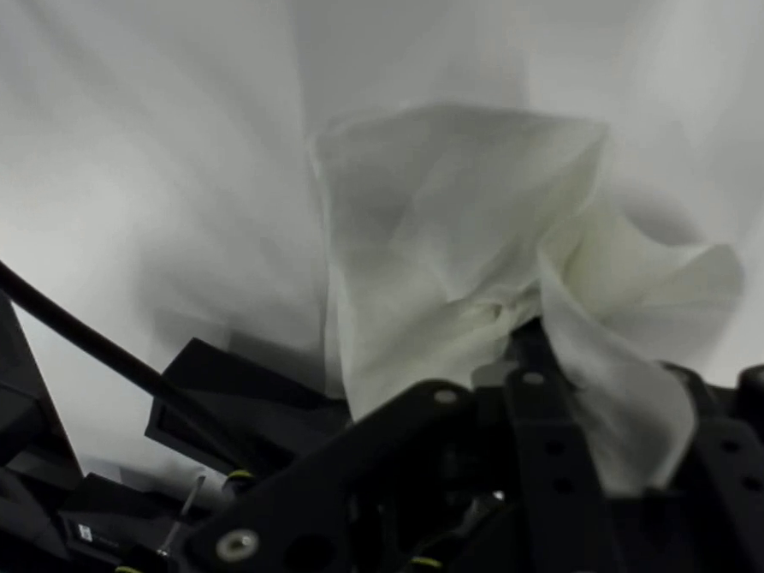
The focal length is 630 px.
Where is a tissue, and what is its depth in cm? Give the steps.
Location: (434, 204)
Opposite edges: (328, 231), (714, 339)
Apparent span = √((714 - 328)² + (339 - 231)²) = 401 px
Physical span ≈ 10.5 cm
Distance = focal length · physical span / apparent span = 630 · 10.5 / 401 = 16.5 cm
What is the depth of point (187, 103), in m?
0.171
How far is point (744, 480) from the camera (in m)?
0.091
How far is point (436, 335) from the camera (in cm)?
17.2
